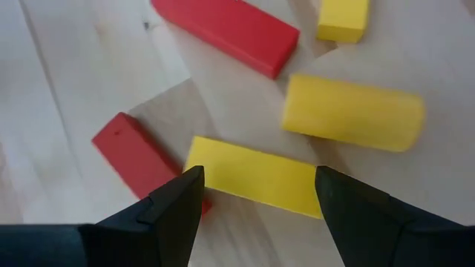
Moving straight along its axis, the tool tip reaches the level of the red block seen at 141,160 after 2.1 cm.
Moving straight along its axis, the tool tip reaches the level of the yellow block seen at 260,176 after 1.1 cm.
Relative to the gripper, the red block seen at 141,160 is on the left.
